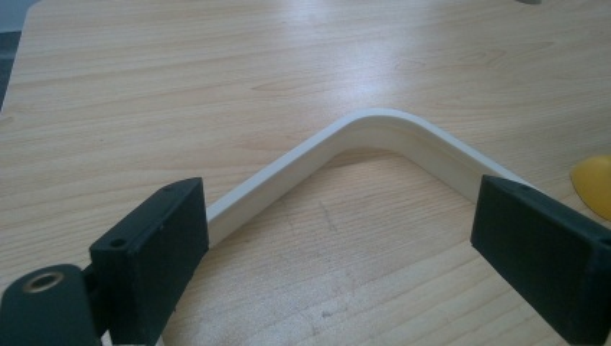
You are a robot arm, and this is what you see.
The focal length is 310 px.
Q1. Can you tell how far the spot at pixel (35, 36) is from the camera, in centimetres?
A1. Somewhere near 25.0 centimetres.

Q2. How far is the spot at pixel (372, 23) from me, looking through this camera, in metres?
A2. Estimated at 0.317 metres.

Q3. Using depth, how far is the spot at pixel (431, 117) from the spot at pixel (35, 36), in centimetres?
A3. Around 32.0 centimetres, point to point.

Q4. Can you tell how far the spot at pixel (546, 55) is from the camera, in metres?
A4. I'd say 0.314 metres.

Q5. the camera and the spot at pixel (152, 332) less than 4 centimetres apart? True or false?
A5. false

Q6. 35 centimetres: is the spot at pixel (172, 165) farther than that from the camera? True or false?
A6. false

